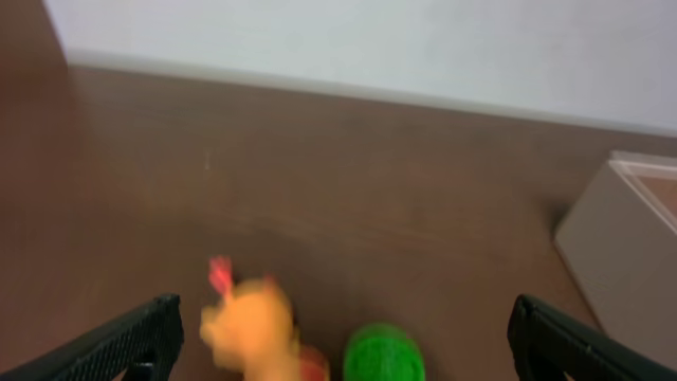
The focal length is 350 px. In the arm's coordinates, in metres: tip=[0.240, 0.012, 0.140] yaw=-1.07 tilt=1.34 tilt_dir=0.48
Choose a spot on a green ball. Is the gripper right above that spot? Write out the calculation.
Green ball: pixel (384, 359)
Spot straight below the gripper: below the image
Gap right in the image ≈ 0.042 m
Gap up in the image ≈ 0.047 m
Image right, in the arm's axes = (cos(yaw), sin(yaw)) = (cos(-1.07), sin(-1.07)) = (0.480, -0.877)
Image up, in the arm's axes = (-sin(yaw), cos(yaw)) = (0.877, 0.480)
Move = gap right × image right + gap up × image up = 0.042 × (0.480, -0.877) + 0.047 × (0.877, 0.480) = (0.061, -0.014) m
Target = tip + move = (0.240, 0.012) + (0.061, -0.014) = (0.301, -0.002) m
Distance to move = √(0.061² + (-0.014)²) = 0.063 m
Lined up (within 0.02 m)? 0.063 ≥ 0.02, so no
